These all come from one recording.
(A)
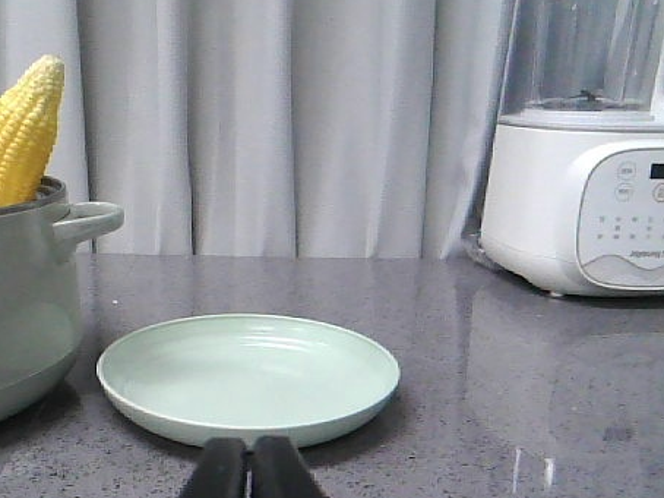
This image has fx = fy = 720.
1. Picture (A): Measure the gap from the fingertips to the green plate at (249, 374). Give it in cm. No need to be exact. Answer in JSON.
{"value_cm": 38}
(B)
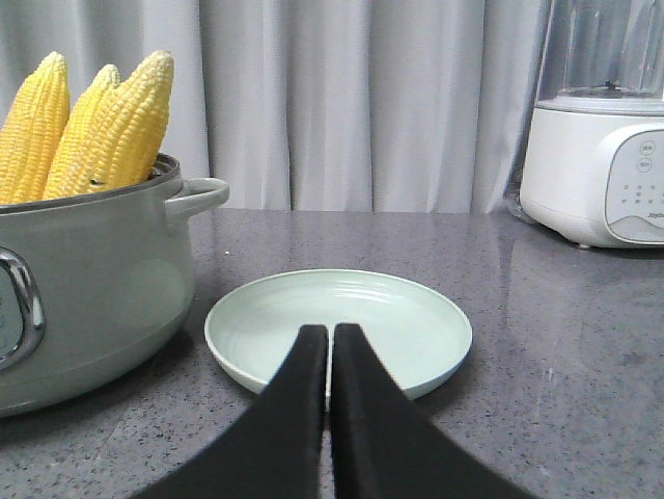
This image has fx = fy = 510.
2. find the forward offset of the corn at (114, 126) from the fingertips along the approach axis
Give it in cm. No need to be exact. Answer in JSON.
{"value_cm": 22}
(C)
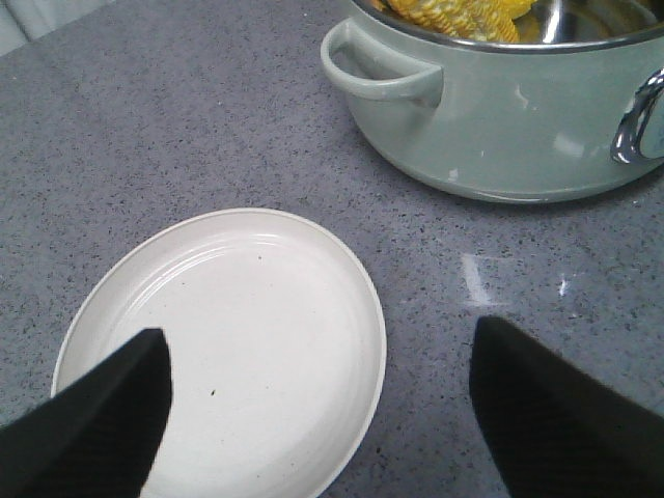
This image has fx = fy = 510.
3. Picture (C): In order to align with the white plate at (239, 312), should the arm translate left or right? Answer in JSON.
{"value": "left"}
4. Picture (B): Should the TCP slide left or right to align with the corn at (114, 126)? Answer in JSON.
{"value": "left"}
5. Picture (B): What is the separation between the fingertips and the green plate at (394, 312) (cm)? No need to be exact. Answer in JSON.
{"value_cm": 32}
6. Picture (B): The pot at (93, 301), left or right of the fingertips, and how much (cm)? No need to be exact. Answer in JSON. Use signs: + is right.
{"right_cm": -14}
